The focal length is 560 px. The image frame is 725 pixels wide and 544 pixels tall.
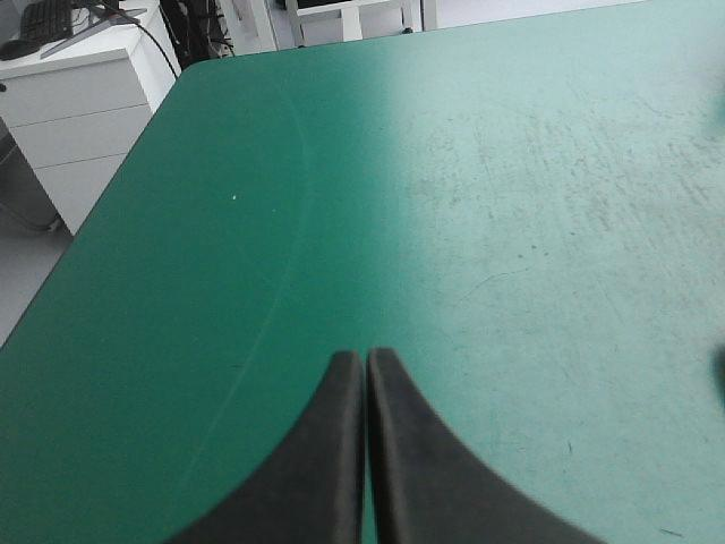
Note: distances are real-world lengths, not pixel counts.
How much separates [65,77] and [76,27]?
192 mm

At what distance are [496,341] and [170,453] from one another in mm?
194

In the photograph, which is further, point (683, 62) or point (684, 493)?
point (683, 62)

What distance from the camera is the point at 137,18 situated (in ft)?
4.99

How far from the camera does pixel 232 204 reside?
48.2cm

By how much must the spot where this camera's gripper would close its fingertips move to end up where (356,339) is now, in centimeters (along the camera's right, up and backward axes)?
(-0.3, -2.8, -22.8)

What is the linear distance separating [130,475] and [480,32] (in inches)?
23.96

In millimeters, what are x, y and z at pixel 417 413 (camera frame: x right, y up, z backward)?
(9, -27, -89)

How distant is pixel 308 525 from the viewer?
2.40 inches

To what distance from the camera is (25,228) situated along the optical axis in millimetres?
1908

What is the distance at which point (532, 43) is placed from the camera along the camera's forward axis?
64.5 cm

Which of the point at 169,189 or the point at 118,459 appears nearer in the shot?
the point at 118,459

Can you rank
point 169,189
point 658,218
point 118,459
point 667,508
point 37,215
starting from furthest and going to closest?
point 37,215, point 169,189, point 658,218, point 118,459, point 667,508

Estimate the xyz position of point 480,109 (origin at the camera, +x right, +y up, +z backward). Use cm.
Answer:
(12.0, 13.2, -54.7)

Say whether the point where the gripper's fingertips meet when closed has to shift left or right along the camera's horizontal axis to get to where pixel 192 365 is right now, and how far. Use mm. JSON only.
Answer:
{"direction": "left", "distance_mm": 105}

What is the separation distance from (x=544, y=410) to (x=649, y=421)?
1.95 inches

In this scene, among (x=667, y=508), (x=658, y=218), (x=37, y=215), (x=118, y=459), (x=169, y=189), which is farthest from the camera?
(x=37, y=215)

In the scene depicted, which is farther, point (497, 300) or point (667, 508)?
point (497, 300)

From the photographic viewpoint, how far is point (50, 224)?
1816mm

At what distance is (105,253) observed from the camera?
455 millimetres

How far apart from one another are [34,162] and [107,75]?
1.130 feet

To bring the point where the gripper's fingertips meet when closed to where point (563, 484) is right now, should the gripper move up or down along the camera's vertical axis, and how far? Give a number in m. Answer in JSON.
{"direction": "down", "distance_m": 0.081}

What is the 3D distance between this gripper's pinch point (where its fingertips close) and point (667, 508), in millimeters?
205

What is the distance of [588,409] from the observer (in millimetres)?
291

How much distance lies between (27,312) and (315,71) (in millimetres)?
411

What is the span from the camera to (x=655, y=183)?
42.2cm

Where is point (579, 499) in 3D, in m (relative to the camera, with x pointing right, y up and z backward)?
(0.101, -0.116, -0.258)
